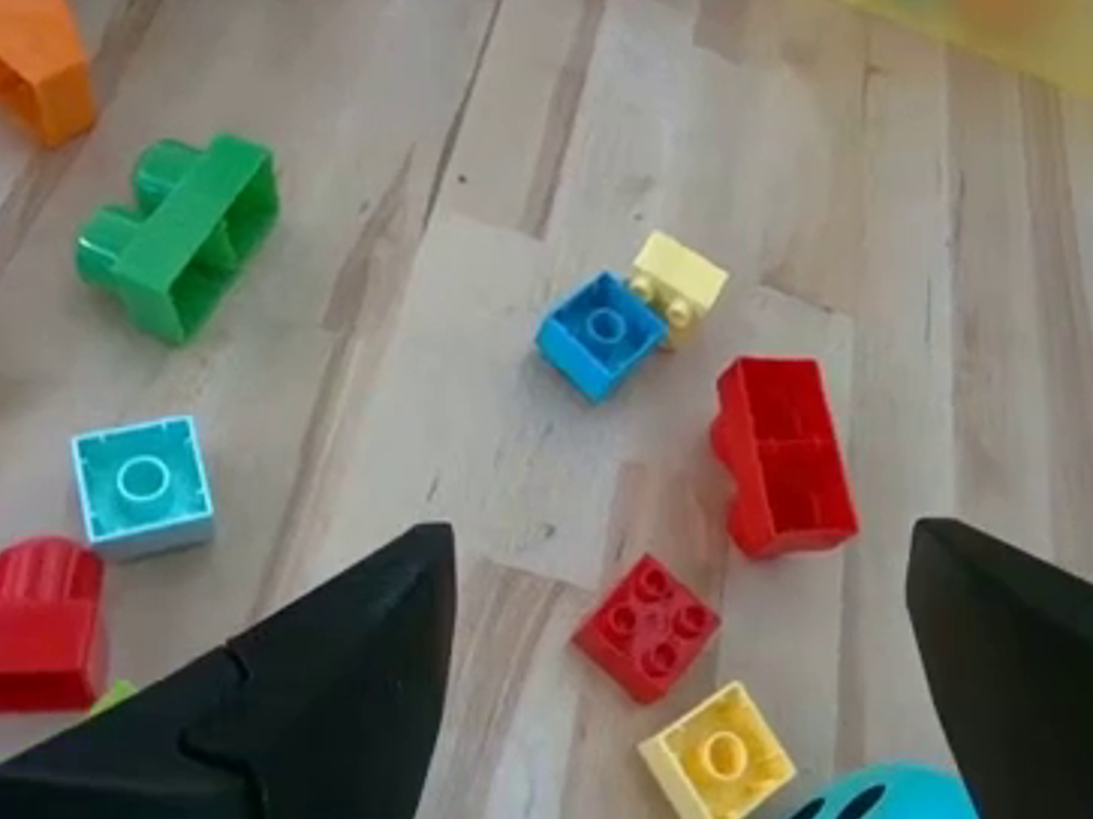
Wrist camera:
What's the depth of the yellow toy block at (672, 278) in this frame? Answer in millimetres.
Around 343 mm
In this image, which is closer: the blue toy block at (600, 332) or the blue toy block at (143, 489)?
The blue toy block at (143, 489)
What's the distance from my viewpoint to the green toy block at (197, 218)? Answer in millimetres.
Around 299 mm
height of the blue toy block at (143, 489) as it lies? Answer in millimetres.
Around 25 mm
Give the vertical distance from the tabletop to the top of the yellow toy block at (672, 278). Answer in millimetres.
Around 32 mm
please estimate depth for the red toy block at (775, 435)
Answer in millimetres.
Around 334 mm
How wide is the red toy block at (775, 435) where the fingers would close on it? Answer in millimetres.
Around 38 mm
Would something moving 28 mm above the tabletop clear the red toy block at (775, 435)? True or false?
False
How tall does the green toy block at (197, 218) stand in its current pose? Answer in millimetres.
Around 33 mm
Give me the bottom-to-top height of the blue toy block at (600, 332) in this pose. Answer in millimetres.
Around 24 mm
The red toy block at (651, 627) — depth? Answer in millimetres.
Around 300 mm
